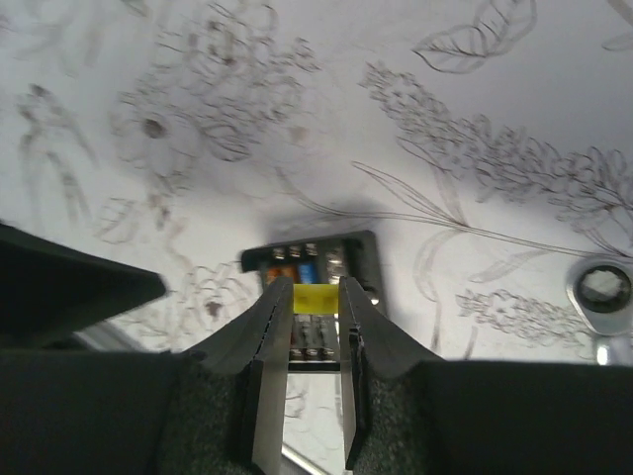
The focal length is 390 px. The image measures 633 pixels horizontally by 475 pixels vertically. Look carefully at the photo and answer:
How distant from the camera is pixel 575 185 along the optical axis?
8.30 inches

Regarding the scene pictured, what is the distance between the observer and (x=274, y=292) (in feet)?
0.40

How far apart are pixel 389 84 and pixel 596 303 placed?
6.79 inches

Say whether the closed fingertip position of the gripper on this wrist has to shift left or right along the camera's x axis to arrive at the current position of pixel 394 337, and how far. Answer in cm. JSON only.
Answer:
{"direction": "right", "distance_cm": 2.2}

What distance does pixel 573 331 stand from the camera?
0.22 m

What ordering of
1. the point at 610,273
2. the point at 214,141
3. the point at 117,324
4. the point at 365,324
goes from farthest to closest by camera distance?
the point at 117,324
the point at 214,141
the point at 610,273
the point at 365,324

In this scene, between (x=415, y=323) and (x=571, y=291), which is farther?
(x=415, y=323)

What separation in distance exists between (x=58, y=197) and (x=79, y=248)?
5.3 cm

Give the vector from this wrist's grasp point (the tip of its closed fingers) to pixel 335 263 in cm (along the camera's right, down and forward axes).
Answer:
(1.6, -0.3, 9.4)

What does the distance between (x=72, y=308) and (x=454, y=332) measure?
21.8 centimetres

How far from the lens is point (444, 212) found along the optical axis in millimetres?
238

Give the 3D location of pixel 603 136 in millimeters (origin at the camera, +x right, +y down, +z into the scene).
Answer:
(150, -55, 203)

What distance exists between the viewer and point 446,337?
0.25 m

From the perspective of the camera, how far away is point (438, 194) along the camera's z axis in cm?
23.8

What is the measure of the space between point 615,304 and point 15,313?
0.997 ft

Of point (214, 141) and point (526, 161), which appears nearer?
point (526, 161)

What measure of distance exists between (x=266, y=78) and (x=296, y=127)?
41 mm

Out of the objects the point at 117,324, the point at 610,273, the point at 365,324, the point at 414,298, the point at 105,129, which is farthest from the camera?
the point at 117,324

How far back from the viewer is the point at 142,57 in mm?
310

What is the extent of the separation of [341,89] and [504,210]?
12.6cm

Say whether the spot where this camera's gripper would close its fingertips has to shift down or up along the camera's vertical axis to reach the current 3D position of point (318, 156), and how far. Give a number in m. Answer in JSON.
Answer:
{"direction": "up", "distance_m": 0.074}

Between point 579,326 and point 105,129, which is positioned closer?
point 579,326

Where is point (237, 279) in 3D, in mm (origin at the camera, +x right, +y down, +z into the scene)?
(-64, 31, 302)

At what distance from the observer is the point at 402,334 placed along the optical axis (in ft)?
0.30

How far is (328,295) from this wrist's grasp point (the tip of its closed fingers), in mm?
10

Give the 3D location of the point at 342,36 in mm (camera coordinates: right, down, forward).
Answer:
(15, -130, 248)

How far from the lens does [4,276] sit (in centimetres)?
17.7
